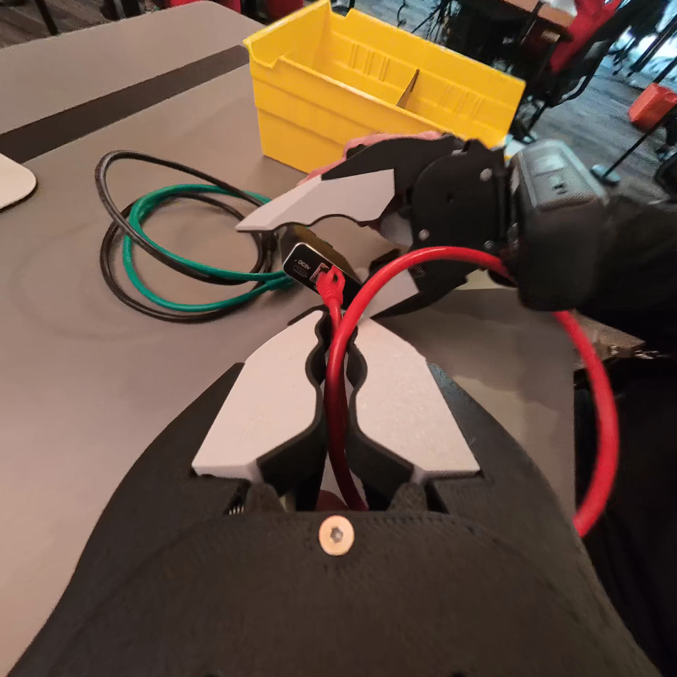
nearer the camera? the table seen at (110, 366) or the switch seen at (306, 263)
the switch
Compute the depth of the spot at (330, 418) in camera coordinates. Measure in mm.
approx. 108 millimeters
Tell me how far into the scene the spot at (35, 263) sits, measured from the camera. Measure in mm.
approx. 227 millimeters
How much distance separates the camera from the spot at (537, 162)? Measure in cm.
approx. 13.3 centimeters
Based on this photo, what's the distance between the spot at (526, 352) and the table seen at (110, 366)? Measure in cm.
approx. 36.4 centimeters
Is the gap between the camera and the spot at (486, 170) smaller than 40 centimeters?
yes
